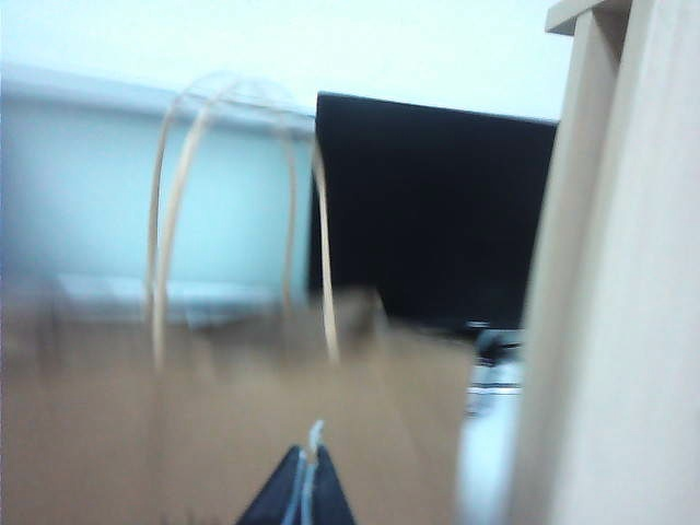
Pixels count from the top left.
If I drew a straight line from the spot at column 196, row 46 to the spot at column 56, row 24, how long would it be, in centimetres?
18.1
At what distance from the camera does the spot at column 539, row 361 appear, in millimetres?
301
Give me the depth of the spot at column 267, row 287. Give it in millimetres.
816
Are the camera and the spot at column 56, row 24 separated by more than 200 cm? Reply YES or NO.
NO
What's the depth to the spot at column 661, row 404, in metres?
0.268
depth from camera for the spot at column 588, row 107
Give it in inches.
10.4
